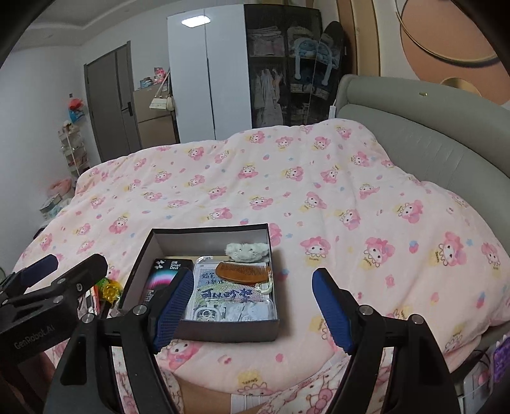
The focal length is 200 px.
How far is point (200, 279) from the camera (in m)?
0.416
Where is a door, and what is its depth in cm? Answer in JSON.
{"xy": [108, 105], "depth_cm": 184.2}
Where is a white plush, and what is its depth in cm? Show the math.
Pixel: (245, 252)
Edge pixels: (225, 252), (269, 252)
Apparent size = 269 − 225 = 44 px
True size ≈ 10.4 cm
Distance from the camera = focal length × true size ÷ apparent size = 200 × 10.4 ÷ 44 = 47.3 cm
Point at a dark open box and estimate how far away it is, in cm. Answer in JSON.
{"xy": [229, 331], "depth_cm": 29.3}
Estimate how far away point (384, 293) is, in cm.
30.7
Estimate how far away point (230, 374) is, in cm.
27.3
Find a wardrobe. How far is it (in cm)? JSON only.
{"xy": [204, 73], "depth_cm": 148.7}
